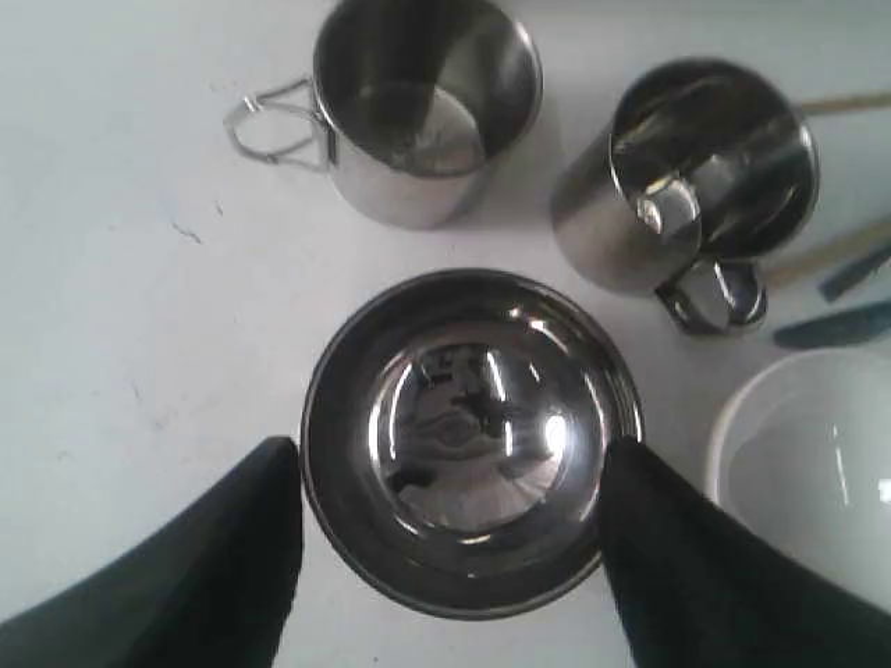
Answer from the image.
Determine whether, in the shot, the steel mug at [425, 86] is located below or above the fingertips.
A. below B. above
B
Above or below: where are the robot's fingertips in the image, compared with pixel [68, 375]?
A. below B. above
A
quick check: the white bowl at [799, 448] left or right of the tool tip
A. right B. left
A
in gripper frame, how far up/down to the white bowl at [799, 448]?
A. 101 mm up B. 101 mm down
B
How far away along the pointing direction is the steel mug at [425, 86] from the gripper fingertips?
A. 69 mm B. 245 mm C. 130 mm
B
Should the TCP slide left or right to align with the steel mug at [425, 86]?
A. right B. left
B
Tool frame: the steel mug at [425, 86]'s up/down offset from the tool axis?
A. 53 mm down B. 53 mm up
B
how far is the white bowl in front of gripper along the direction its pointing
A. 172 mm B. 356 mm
A
